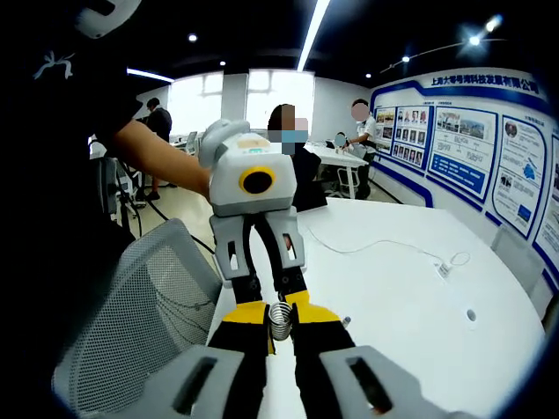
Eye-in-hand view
I'm trying to figure out if the spot at pixel (349, 253) or the spot at pixel (389, 290) is closer to the camera. Which?
spot at pixel (389, 290)
I'm trying to figure out if the spot at pixel (266, 296) or the spot at pixel (364, 124) is closer to the camera. Which?
spot at pixel (266, 296)
How far is the spot at pixel (266, 296) to the spot at pixel (389, 290)? Report lengths in centimetres. Roughly is fine. Just the number.
27
Camera-to-spot at pixel (422, 290) range? Report lengths in centimetres. Roughly is fine. Just the number.
32
The spot at pixel (268, 273) to the spot at pixel (422, 290), how far? Report lengths in centimetres. Roughly is fine. Just the number.
38
Along the viewing direction, how far away is the spot at pixel (268, 273)? Report lengths in centimetres. Roughly is fine. Just the number.
39
Find the depth of the spot at pixel (374, 289). Report lengths in centimetres. Roughly is fine. Just the number.
34
